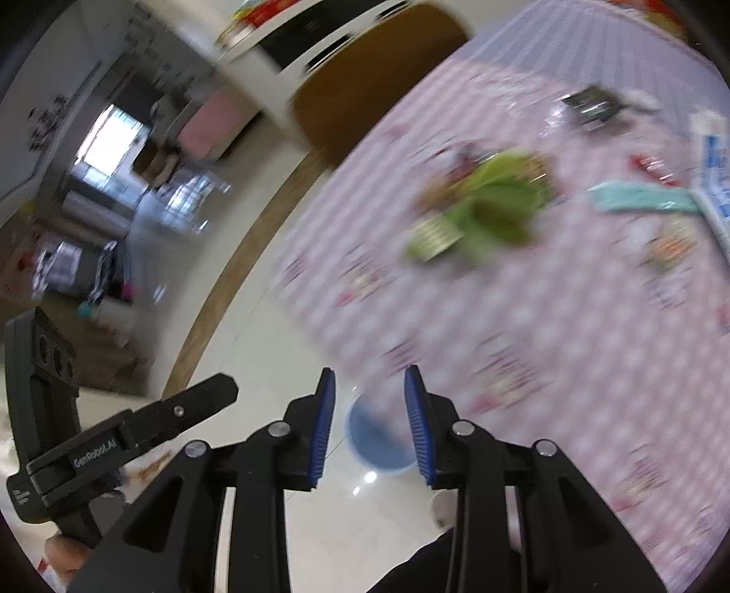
farther item, the surface at (x=538, y=242) vs the surface at (x=293, y=197)	the surface at (x=293, y=197)
the surface at (x=261, y=190)–the surface at (x=418, y=343) distance	182 centimetres
the surface at (x=399, y=491) depth (from camera)	83 centimetres
closer: the surface at (x=261, y=190) or the surface at (x=231, y=162)	the surface at (x=261, y=190)
Distance (the surface at (x=231, y=162), the surface at (x=366, y=430))	247 centimetres
the surface at (x=418, y=343) depth estimate	23 centimetres
the surface at (x=366, y=430) z distance from camera	79 centimetres
